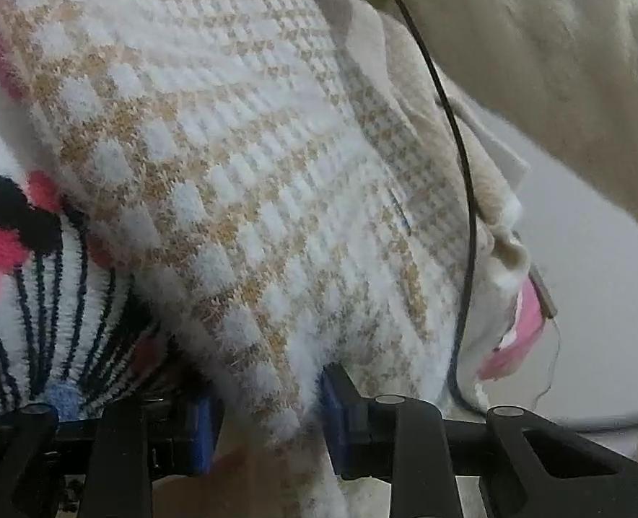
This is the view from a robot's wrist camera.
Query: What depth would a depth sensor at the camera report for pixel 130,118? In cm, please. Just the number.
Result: 10.4
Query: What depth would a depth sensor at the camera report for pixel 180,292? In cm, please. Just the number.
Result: 11.2
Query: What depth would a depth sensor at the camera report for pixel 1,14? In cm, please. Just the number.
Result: 9.4
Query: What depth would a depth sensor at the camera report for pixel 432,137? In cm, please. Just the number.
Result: 49.7
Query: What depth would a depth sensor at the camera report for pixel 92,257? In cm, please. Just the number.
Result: 10.7
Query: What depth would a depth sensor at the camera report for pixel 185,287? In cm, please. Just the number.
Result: 11.2
